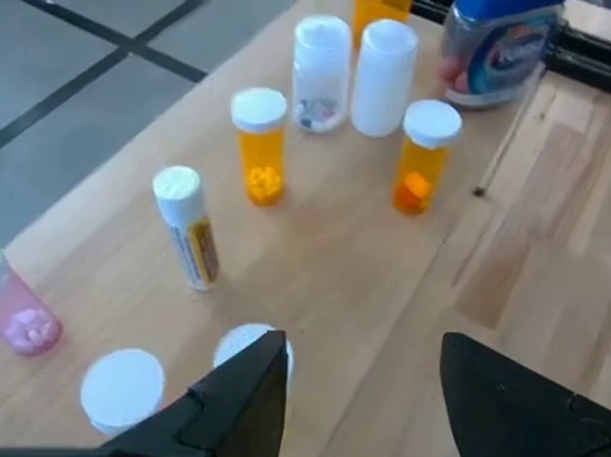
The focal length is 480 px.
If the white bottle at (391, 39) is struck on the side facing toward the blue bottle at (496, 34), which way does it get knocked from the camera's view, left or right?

Left

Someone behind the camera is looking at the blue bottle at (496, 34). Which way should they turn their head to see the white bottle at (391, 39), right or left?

Left

